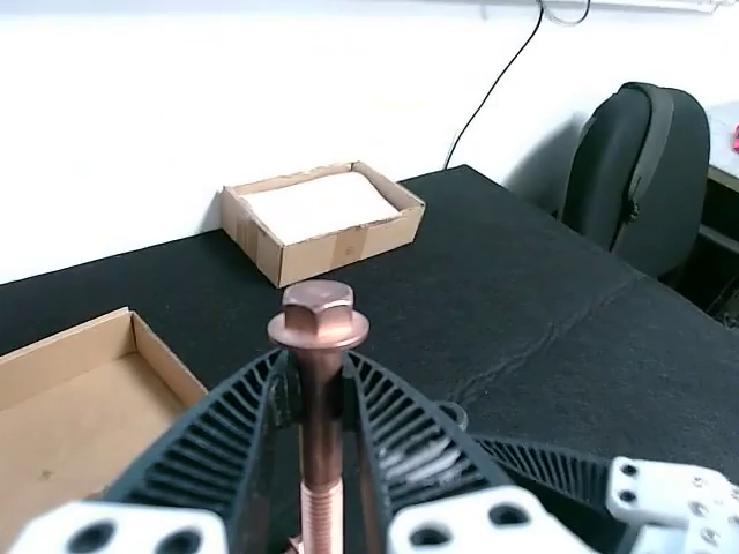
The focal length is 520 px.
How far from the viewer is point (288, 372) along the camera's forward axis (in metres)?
0.12

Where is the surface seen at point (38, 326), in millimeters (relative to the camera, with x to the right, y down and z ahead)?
(-249, 45, 409)

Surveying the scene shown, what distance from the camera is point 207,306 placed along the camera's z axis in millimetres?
467

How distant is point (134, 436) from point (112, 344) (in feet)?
0.24

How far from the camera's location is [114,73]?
40.0 centimetres

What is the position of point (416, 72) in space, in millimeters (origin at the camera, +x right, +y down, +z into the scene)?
(66, -227, 611)

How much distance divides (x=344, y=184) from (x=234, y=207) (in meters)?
0.15

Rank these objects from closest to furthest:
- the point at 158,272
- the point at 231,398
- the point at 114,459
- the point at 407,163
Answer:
the point at 231,398
the point at 114,459
the point at 158,272
the point at 407,163

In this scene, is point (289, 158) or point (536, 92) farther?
point (536, 92)

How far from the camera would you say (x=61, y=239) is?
0.44m

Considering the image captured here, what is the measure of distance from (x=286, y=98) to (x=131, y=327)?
25.5 centimetres

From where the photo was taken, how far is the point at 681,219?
3.471 ft

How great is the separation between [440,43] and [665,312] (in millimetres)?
414

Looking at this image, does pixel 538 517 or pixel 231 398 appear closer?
pixel 538 517

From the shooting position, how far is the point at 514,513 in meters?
0.08

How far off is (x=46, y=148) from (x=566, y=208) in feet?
2.49

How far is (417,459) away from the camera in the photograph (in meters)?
0.09

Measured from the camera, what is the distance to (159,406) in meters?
0.38

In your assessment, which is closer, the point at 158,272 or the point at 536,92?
the point at 158,272

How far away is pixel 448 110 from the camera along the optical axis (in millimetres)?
701

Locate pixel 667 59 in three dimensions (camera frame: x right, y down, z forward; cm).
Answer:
(60.3, -40.7, 102.6)

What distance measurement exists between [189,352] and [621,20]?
834 mm

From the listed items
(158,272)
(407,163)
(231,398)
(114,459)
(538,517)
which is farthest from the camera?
(407,163)
